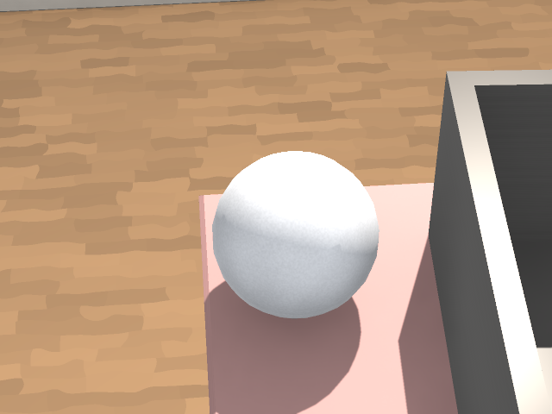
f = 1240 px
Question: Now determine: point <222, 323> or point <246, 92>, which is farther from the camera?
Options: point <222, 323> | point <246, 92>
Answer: point <246, 92>

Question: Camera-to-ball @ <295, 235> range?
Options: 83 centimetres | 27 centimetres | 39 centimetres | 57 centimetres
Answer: 39 centimetres

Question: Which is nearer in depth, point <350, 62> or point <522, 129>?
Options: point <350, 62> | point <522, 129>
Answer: point <522, 129>

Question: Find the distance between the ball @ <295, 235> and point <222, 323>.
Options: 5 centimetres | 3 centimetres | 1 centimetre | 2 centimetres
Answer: 5 centimetres

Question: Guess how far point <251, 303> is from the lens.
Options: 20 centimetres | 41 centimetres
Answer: 41 centimetres

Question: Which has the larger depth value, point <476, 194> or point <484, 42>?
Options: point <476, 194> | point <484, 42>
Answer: point <484, 42>

